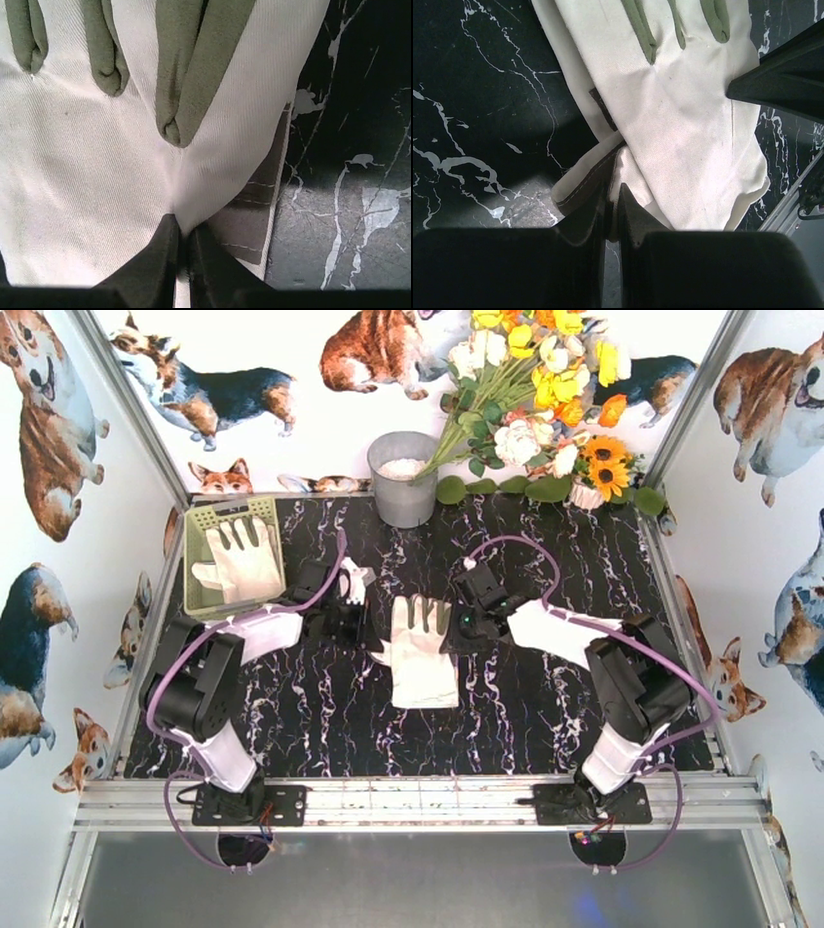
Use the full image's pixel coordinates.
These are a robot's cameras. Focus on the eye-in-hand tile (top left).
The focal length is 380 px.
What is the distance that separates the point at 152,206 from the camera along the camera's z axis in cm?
15.0

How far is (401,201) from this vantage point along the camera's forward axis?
13.9cm

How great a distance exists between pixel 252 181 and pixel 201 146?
3.2 cm

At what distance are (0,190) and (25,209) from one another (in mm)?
14

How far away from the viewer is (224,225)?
15.2cm

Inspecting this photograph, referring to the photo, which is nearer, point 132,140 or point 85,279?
point 132,140

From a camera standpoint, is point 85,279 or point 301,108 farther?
point 85,279

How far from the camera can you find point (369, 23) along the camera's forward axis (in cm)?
12.1

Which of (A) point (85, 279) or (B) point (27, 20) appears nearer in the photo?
(B) point (27, 20)

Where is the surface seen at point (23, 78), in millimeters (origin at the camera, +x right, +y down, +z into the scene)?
(-70, -29, 146)

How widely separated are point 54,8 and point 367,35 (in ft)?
0.342

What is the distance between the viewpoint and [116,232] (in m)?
0.155

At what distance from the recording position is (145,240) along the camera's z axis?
0.154 m

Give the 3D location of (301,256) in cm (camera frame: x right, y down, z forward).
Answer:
(4.1, 4.4, 16.4)

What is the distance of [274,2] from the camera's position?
0.110 metres

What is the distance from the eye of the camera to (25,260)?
0.170 metres

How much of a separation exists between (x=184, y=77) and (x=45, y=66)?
0.058 meters
